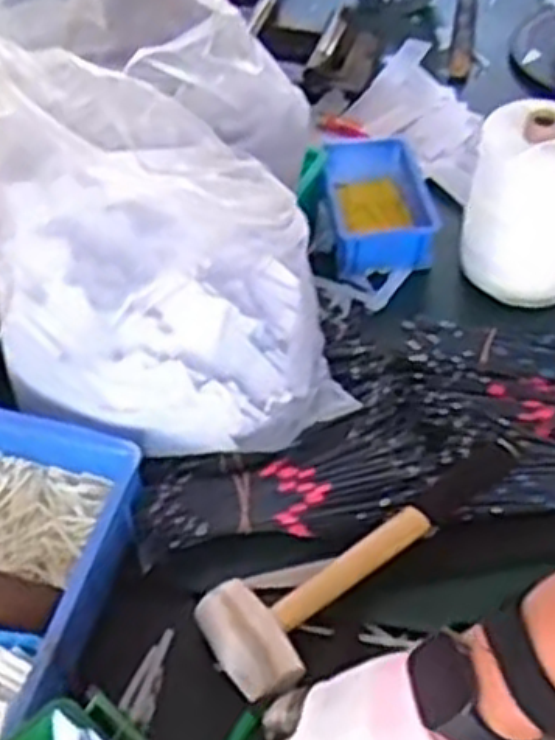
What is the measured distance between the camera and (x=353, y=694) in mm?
560

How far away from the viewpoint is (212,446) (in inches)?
29.84

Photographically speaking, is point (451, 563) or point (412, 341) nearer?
point (451, 563)

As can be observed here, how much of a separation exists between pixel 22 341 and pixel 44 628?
21.3cm

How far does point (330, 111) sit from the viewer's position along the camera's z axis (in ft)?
3.777

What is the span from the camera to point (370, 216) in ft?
3.184

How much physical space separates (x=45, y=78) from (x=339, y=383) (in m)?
0.330

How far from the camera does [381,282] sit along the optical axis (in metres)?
0.962

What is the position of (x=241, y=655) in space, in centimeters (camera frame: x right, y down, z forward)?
(-2.3, 19.0, 68.9)

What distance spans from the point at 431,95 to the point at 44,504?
2.156 feet

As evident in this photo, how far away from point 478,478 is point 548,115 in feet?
1.034

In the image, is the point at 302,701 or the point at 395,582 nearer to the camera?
the point at 302,701

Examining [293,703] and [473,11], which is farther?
[473,11]

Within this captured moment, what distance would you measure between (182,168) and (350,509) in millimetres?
277

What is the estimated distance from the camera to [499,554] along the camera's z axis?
0.770m

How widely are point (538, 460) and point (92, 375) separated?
0.339 meters

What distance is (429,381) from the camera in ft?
2.783

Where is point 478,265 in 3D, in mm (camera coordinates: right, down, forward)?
(185, -97, 916)

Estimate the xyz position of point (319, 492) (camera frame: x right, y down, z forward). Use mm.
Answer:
(32, 90, 754)

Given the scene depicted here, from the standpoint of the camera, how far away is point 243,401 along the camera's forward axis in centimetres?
72.7

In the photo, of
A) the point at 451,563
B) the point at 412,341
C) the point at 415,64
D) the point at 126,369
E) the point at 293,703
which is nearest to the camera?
the point at 293,703

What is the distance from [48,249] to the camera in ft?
2.374

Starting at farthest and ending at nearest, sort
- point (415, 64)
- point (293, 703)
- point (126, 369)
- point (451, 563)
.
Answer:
point (415, 64), point (451, 563), point (126, 369), point (293, 703)
